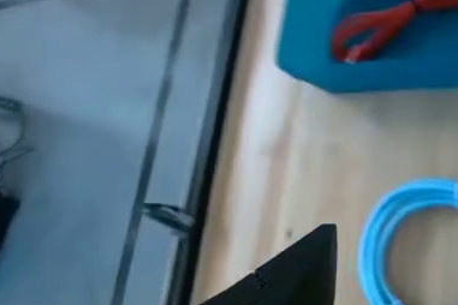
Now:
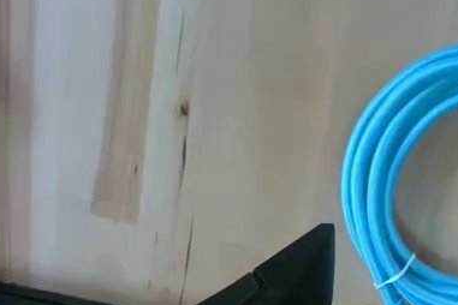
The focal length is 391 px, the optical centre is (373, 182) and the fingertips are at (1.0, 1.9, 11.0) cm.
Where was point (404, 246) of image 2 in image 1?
[392, 292]
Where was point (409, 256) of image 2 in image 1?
[394, 297]
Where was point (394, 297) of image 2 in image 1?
out of view
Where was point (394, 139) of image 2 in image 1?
[380, 226]
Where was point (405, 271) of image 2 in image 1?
out of view
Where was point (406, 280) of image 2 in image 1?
out of view
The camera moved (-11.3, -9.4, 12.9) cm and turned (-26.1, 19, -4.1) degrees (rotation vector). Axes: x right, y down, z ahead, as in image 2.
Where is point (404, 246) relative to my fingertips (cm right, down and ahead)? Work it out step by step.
Same point in image 1: (392, 292)
Lens distortion: small
With the camera's turn undone = (392, 292) rotated by (26.1, -19, 4.1) degrees = (256, 106)
Disparity in x = 256 - 404 = -148 px
Pixels from centre = 256 - 373 = -117 px
Depth = (focal length × move right - pixels from centre × move ahead) / disparity = (391 × (-11.3) - (-117) × 12.9) / (-148) = (-4418.3 - (-1509.3)) / (-148) = -2909 / (-148) = 19.7 cm
Right of the camera = (x - centre x) × depth / focal length = (404 - 373) × 19.7 / 391 = 1.6 cm
Down from the camera = (y - centre y) × depth / focal length = (246 - 182) × 19.7 / 391 = 3.2 cm
From the fingertips = (right, down, depth) - fingertips = (1.6, 3.2, 19.7) - (1.0, 1.9, 11.0) = (0.6, 1.3, 8.7) cm
Between the fingers? no
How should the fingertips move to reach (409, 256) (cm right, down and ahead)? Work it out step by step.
Same point in image 1: (394, 297)
Lens distortion: small
With the camera's turn undone = (394, 297) rotated by (26.1, -19, 4.1) degrees = (258, 111)
Disparity in x = 258 - 409 = -151 px
Pixels from centre = 258 - 373 = -115 px
Depth = (focal length × move right - pixels from centre × move ahead) / disparity = (391 × (-11.3) - (-115) × 12.9) / (-151) = (-4418.3 - (-1483.5)) / (-151) = -2934.8 / (-151) = 19.4 cm
Right of the camera = (x - centre x) × depth / focal length = (409 - 373) × 19.4 / 391 = 1.8 cm
Down from the camera = (y - centre y) × depth / focal length = (256 - 182) × 19.4 / 391 = 3.7 cm
From the fingertips = (right, down, depth) - fingertips = (1.8, 3.7, 19.4) - (1.0, 1.9, 11.0) = (0.8, 1.8, 8.4) cm
Between the fingers? no
